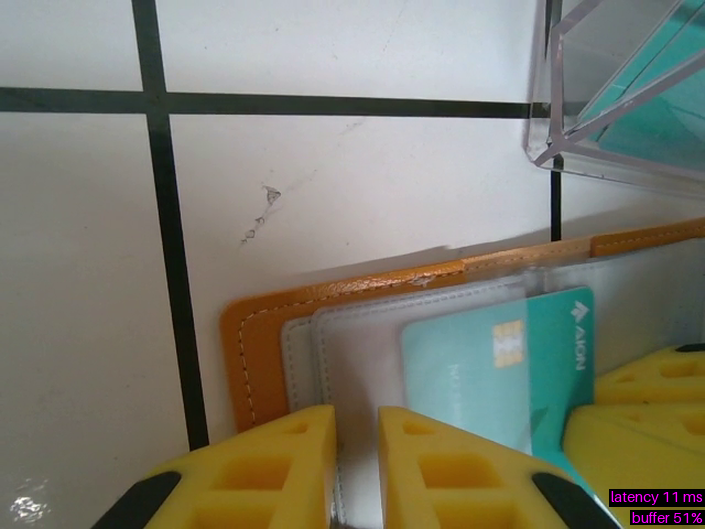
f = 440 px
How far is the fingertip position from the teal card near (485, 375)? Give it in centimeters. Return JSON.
{"value_cm": 3.4}

